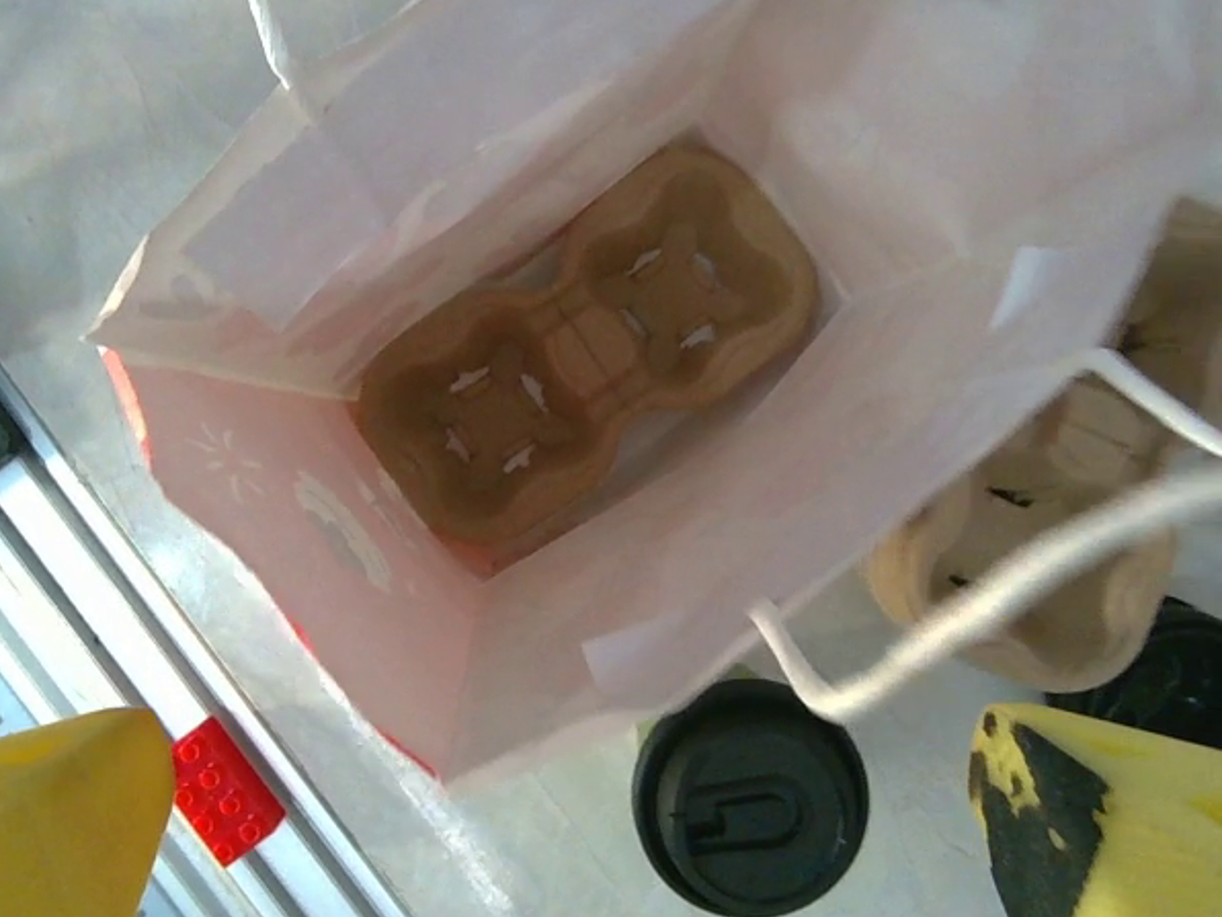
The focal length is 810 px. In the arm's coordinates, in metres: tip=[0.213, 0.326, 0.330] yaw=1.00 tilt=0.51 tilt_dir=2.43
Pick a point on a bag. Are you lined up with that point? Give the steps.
Bag: pixel (979, 132)
Going straight down, the gripper lands at: (521, 545)
Gap right in the image: about 0.131 m
Gap up in the image: about 0.129 m
Image right, in the arm's axes = (cos(yaw), sin(yaw)) = (cos(1.00), sin(1.00)) = (0.540, 0.841)
Image up, in the arm's axes = (-sin(yaw), cos(yaw)) = (-0.841, 0.540)
Move = gap right * image right + gap up * image up = 0.131 * (0.540, 0.841) + 0.129 * (-0.841, 0.540) = (-0.038, 0.180) m
Target = tip + move = (0.213, 0.326) + (-0.038, 0.180) = (0.175, 0.506) m
Length of the move = sqrt((-0.038)^2 + 0.180^2) = 0.184 m
Lined up (within 0.02 m)? 0.184 >= 0.02, so no
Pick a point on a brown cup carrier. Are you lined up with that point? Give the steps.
Brown cup carrier: pixel (495, 409)
Going straight down, the gripper lands at: (521, 545)
Gap right in the image: about -0.012 m
Gap up in the image: about 0.065 m
Image right, in the arm's axes = (cos(yaw), sin(yaw)) = (cos(1.00), sin(1.00)) = (0.540, 0.841)
Image up, in the arm's axes = (-sin(yaw), cos(yaw)) = (-0.841, 0.540)
Move = gap right * image right + gap up * image up = -0.012 * (0.540, 0.841) + 0.065 * (-0.841, 0.540) = (-0.061, 0.025) m
Target = tip + move = (0.213, 0.326) + (-0.061, 0.025) = (0.152, 0.351) m
Length of the move = sqrt((-0.061)^2 + 0.025^2) = 0.066 m
Lined up (within 0.02 m)? 0.066 >= 0.02, so no
